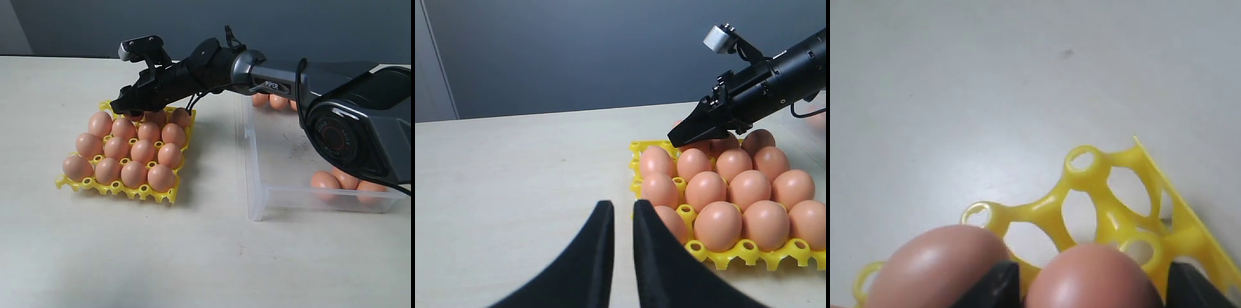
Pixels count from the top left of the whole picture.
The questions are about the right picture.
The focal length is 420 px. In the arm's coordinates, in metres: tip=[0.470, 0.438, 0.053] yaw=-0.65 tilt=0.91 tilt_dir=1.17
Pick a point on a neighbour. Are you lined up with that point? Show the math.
Neighbour: pixel (931, 284)
Where the gripper would land if lowered straight down: (1095, 292)
Error right in the picture ≈ -0.051 m
Error up in the picture ≈ 0.005 m
Picture right, in the arm's axes = (cos(yaw), sin(yaw)) = (cos(-0.65), sin(-0.65)) = (0.796, -0.605)
Picture up, in the arm's axes = (-sin(yaw), cos(yaw)) = (0.605, 0.796)
Move = error right · picture right + error up · picture up = -0.051 · (0.796, -0.605) + 0.005 · (0.605, 0.796) = (-0.038, 0.035) m
New position = tip + move = (0.470, 0.438) + (-0.038, 0.035) = (0.432, 0.473) m
Distance to move = √((-0.038)² + 0.035²) = 0.052 m
Lined up (within 0.02 m)? 0.052 ≥ 0.02, so no
